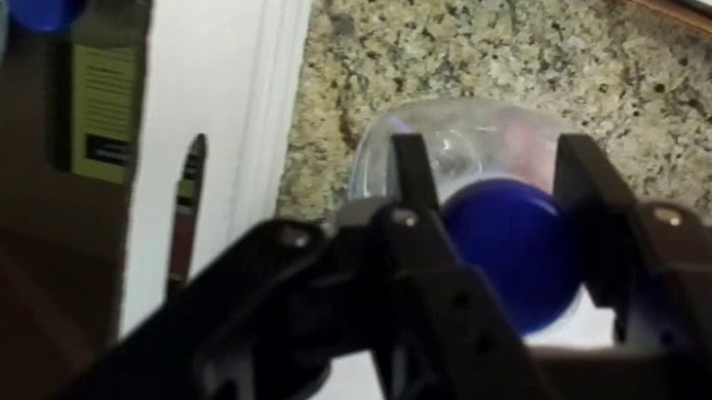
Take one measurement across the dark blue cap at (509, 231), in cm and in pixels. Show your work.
Physical span ≈ 3.0 cm
Opposite edges: (473, 185), (568, 307)
Span in the image = √((568 - 473)² + (307 - 185)²) = 155 px
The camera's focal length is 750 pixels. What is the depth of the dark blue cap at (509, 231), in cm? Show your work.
Depth = focal length × physical span / span in the image = 750 × 3.0 / 155 = 14.5 cm
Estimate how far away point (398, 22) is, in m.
0.531
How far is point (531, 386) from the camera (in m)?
0.080
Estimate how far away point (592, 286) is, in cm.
14.5
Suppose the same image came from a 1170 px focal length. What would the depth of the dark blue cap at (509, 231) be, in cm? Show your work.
Depth = focal length × physical span / span in the image = 1170 × 3.0 / 155 = 22.6 cm
